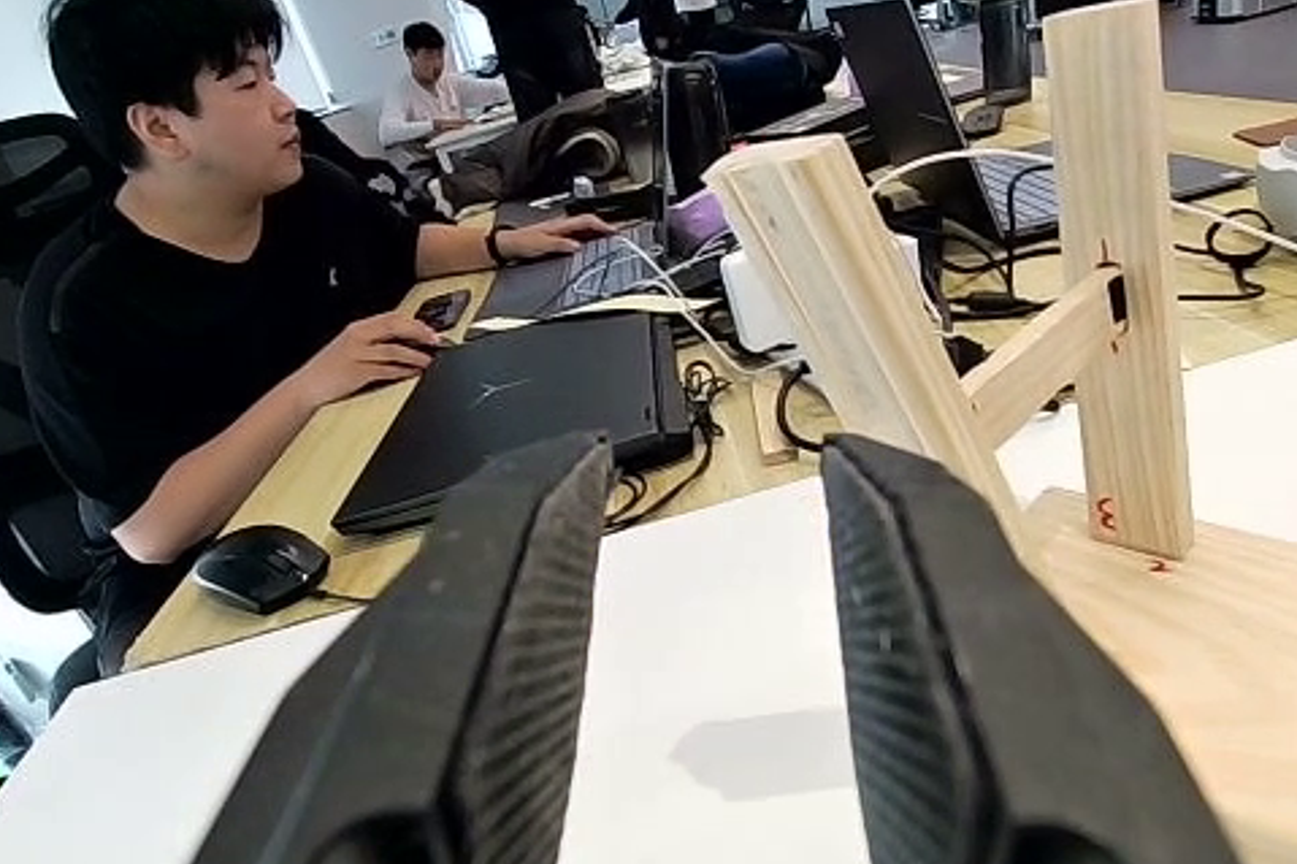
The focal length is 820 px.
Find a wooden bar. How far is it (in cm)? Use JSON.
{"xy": [1106, 47], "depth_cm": 24.7}
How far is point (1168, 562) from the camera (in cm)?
32.7
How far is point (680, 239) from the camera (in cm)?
103.7
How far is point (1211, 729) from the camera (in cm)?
26.3
